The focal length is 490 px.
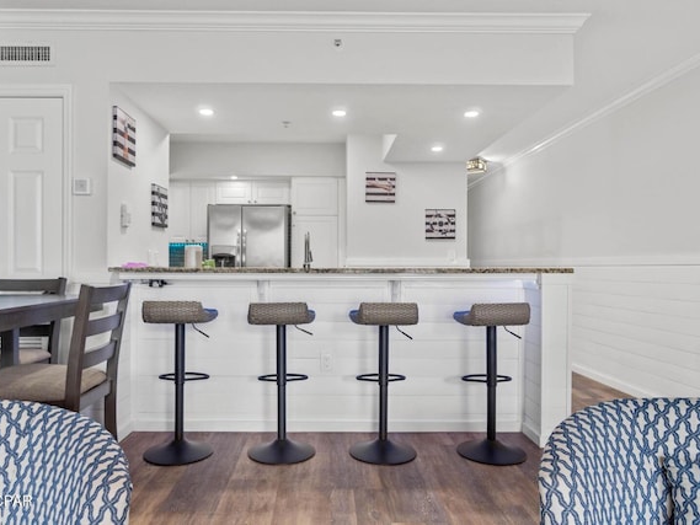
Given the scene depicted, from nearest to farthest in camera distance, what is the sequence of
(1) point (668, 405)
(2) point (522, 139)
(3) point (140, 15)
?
(1) point (668, 405), (3) point (140, 15), (2) point (522, 139)

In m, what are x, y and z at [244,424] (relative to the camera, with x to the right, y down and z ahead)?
(-0.68, 1.04, 3.10)

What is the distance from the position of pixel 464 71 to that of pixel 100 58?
2.30 meters

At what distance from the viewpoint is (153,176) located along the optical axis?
3823mm

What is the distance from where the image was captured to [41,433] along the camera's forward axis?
3.32ft

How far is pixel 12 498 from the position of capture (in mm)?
962

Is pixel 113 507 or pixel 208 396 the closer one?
pixel 113 507

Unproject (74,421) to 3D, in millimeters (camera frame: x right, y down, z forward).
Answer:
(-606, 349, 1054)

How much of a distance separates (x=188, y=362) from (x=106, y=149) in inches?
56.6

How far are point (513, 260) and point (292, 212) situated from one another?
3.09m

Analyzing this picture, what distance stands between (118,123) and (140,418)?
6.24ft

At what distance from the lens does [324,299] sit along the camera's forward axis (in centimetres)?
313

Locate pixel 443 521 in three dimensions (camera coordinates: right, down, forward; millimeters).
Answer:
(389, 1083, 2047)

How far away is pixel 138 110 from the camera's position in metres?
3.49

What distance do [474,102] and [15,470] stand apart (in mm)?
3284

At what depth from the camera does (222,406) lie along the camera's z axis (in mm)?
3110

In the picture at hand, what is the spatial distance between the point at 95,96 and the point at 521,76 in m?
2.69

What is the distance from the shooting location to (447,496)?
7.46 ft

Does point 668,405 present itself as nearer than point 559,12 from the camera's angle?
Yes

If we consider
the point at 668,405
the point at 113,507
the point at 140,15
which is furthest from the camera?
the point at 140,15

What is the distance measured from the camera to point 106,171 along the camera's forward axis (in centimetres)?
301

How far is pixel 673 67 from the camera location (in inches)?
145
